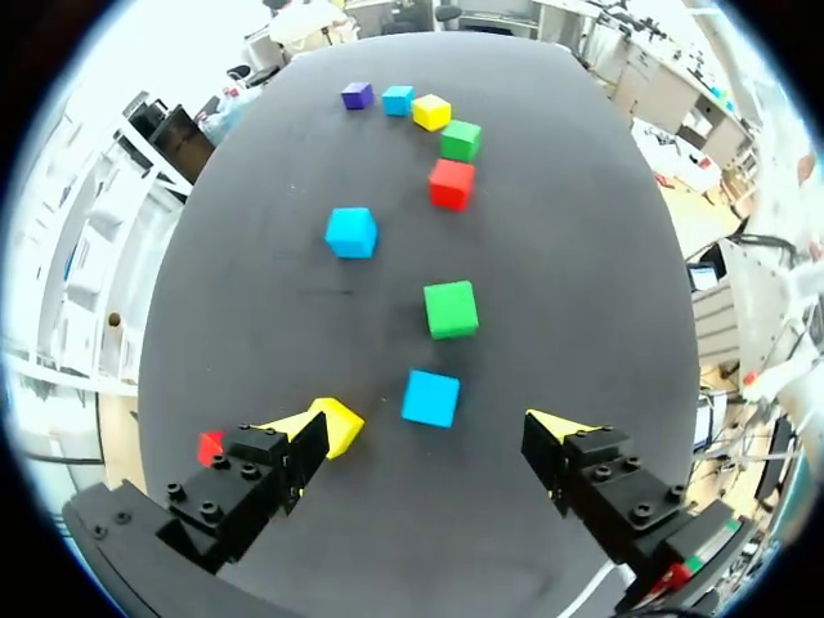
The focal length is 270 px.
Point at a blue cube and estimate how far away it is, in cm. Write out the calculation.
Location: (431, 398)
Edge pixels: (404, 393), (457, 404)
Span in pixels = √((457 − 404)² + (404 − 393)²) = 54 px
Actual span ≈ 3.2 cm
Depth = focal length × actual span ÷ span in pixels = 270 × 3.2 ÷ 54 = 16.0 cm
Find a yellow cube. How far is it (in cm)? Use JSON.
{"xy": [336, 425], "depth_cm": 15.9}
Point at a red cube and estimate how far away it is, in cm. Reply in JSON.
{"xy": [211, 448], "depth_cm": 15.3}
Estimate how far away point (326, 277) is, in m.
0.216
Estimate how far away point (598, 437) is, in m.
0.067
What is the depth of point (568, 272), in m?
0.201
